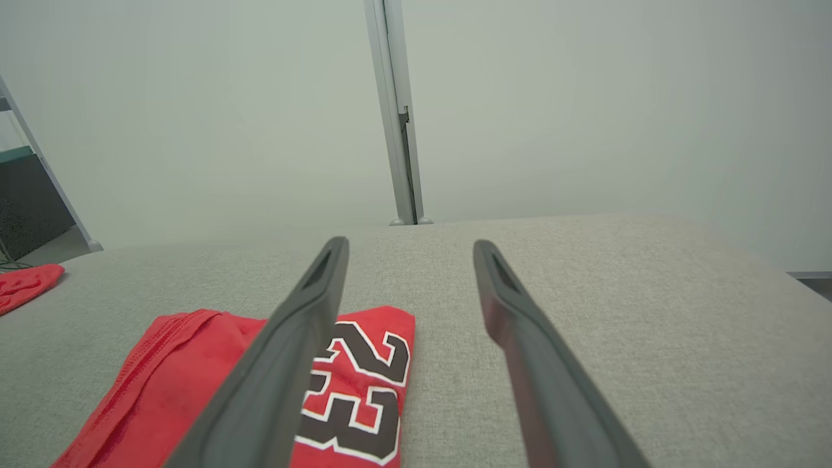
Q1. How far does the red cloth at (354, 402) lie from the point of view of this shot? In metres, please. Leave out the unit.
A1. 0.183

